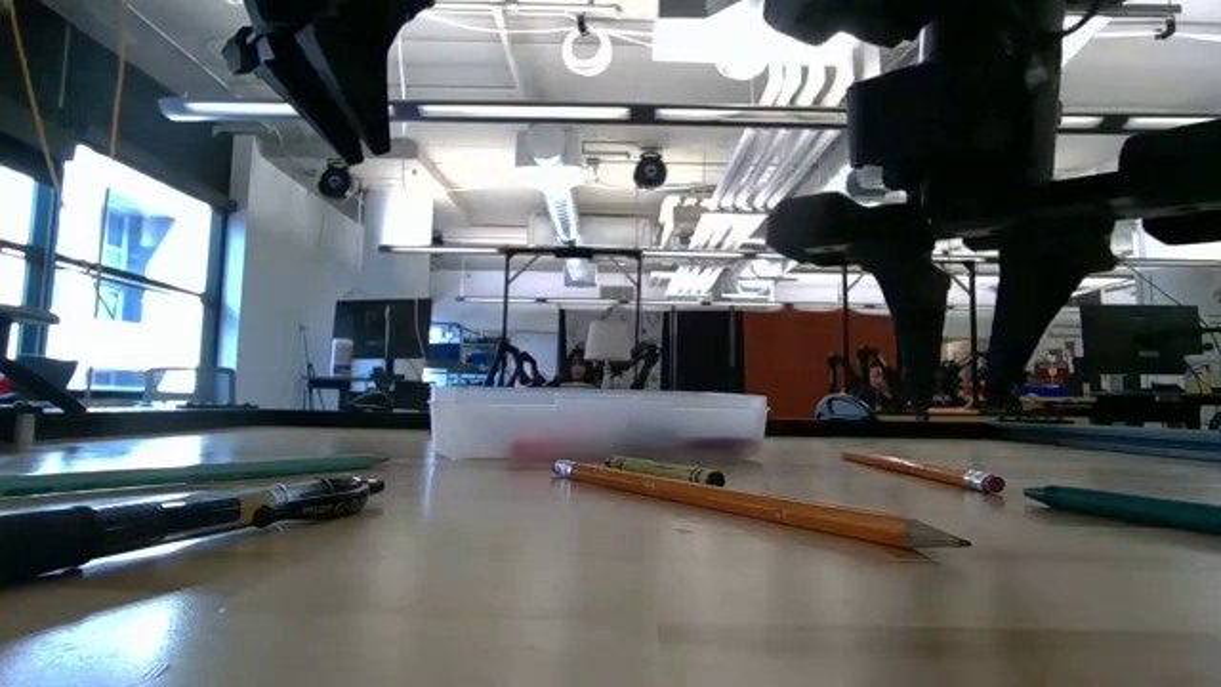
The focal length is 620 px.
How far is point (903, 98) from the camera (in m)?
0.230
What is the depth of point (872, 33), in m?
0.278
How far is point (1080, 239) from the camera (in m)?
0.236
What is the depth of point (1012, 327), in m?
0.252
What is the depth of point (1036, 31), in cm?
20.8
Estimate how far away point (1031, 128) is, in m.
0.242
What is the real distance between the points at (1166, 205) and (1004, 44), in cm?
8.8
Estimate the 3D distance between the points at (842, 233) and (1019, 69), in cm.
12.2
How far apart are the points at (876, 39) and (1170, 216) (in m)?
0.139
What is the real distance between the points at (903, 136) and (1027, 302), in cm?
8.5
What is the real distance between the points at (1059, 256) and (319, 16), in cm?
36.7
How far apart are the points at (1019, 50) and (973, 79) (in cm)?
1.6
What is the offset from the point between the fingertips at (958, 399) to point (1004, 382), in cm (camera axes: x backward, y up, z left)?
1.4, 0.8, -1.1
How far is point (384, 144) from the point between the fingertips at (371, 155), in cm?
2.5
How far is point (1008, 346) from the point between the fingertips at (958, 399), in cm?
3.1
